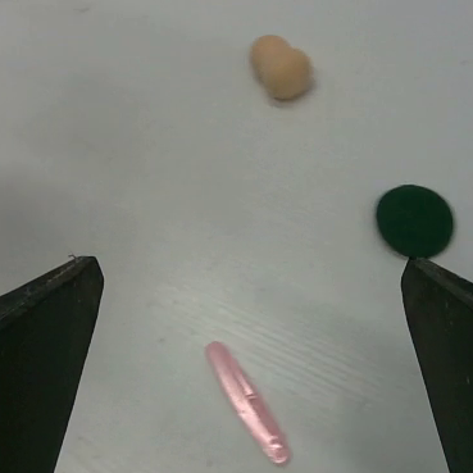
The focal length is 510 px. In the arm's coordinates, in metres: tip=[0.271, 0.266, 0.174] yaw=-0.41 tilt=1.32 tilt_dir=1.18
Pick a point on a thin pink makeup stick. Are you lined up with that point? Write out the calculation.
Thin pink makeup stick: at (248, 404)
Going straight down, the gripper lands at: (282, 363)
Offset right in the picture ≈ -0.020 m
Offset up in the picture ≈ -0.023 m
Picture right, in the arm's axes = (cos(yaw), sin(yaw)) = (cos(-0.41), sin(-0.41)) = (0.917, -0.399)
Picture up, in the arm's axes = (-sin(yaw), cos(yaw)) = (0.399, 0.917)
Move = offset right × picture right + offset up × picture up = -0.020 × (0.917, -0.399) + (-0.023) × (0.399, 0.917) = (-0.028, -0.013) m
Target = tip + move = (0.271, 0.266) + (-0.028, -0.013) = (0.243, 0.253) m
Distance to move = √((-0.028)² + (-0.013)²) = 0.031 m
Lined up (within 0.02 m)? 0.031 ≥ 0.02, so no
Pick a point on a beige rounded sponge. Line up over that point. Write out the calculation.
Beige rounded sponge: at (282, 66)
Going straight down, the gripper lands at: (282, 363)
Offset right in the picture ≈ 0.008 m
Offset up in the picture ≈ 0.200 m
Picture right, in the arm's axes = (cos(yaw), sin(yaw)) = (cos(-0.41), sin(-0.41)) = (0.917, -0.399)
Picture up, in the arm's axes = (-sin(yaw), cos(yaw)) = (0.399, 0.917)
Move = offset right × picture right + offset up × picture up = 0.008 × (0.917, -0.399) + 0.200 × (0.399, 0.917) = (0.087, 0.180) m
Target = tip + move = (0.271, 0.266) + (0.087, 0.180) = (0.358, 0.446) m
Distance to move = √(0.087² + 0.180²) = 0.200 m
Lined up already (within 0.02 m)? 0.200 ≥ 0.02, so no
